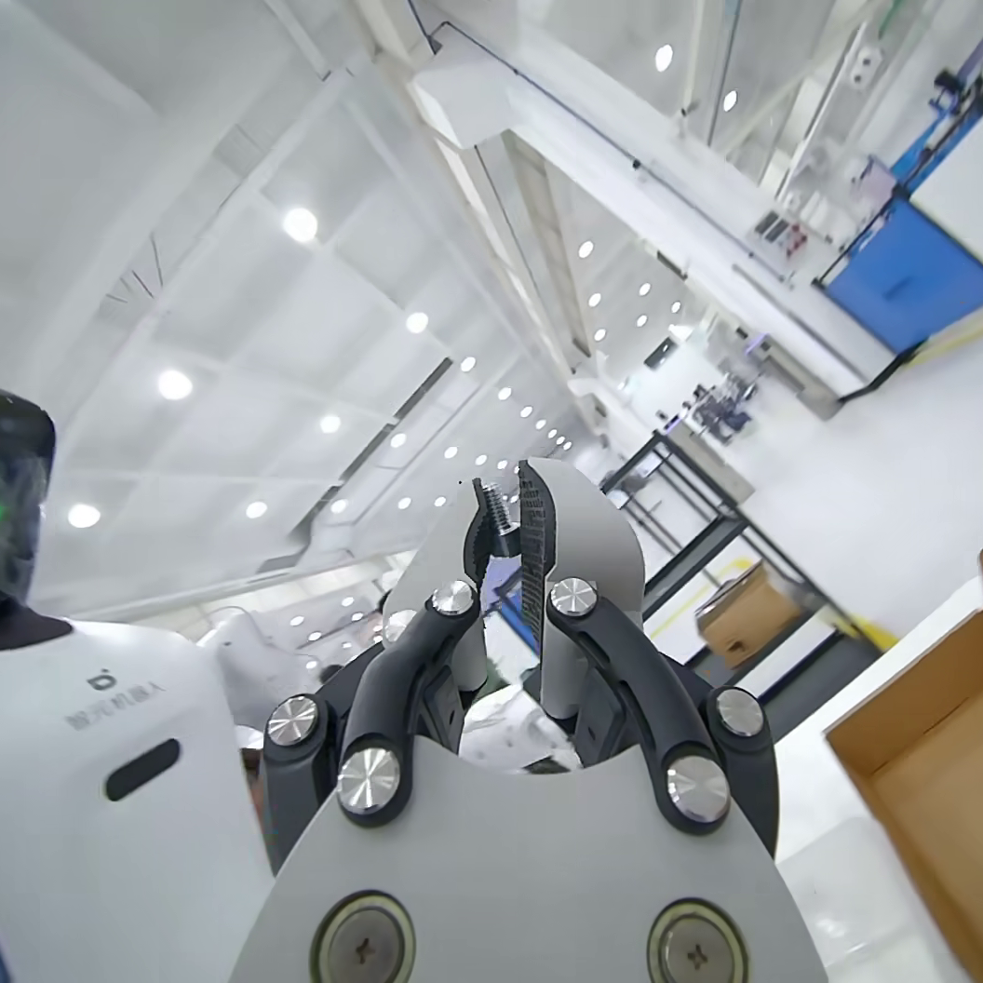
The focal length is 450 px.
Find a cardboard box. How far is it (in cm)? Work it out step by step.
Pixel: (747, 612)
Endpoints: (708, 646), (776, 587)
Size in pixels = sqrt((776 - 708)^2 + (646 - 587)^2) = 90 px
Physical size: about 26.9 cm
Depth = focal length * physical size / size in pixels = 450 * 26.9 / 90 = 134.5 cm
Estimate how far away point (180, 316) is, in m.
2.304
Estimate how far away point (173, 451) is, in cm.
280.6
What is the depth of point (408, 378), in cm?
391.2
